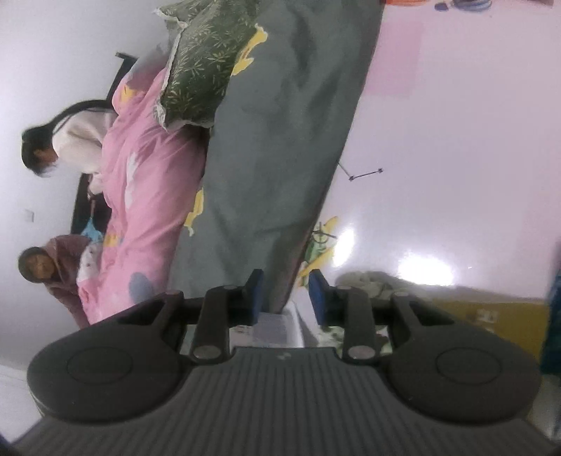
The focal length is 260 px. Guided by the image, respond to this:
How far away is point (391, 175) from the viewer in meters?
0.193

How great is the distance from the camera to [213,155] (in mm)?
298

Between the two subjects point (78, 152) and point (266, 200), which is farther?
point (78, 152)

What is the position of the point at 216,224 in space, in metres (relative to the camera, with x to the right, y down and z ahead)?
(-0.068, 0.009, 0.252)

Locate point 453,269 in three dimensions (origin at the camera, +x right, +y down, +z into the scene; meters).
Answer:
(0.112, 0.036, 0.146)

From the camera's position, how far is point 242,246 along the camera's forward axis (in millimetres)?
239

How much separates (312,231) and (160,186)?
24.1 centimetres

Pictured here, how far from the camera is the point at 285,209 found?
8.96 inches

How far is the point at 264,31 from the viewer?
23.4cm

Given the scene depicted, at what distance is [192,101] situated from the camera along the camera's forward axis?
35.6 cm

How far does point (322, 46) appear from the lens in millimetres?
215

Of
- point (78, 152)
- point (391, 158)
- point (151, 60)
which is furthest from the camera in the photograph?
point (78, 152)

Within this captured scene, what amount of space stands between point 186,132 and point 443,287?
423mm

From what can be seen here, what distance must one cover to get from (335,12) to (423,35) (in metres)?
0.093

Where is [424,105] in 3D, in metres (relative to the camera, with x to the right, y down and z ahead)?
(0.111, -0.089, 0.177)

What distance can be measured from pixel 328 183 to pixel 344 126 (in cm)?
5.3

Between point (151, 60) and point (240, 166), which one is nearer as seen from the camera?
point (240, 166)

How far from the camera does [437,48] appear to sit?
0.553ft

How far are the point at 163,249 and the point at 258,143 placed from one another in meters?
0.215

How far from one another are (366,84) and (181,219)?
0.288m

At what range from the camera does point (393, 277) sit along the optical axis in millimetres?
178

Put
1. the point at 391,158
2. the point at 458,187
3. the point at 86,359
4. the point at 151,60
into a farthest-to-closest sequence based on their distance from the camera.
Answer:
1. the point at 151,60
2. the point at 391,158
3. the point at 458,187
4. the point at 86,359

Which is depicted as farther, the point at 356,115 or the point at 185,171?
the point at 185,171
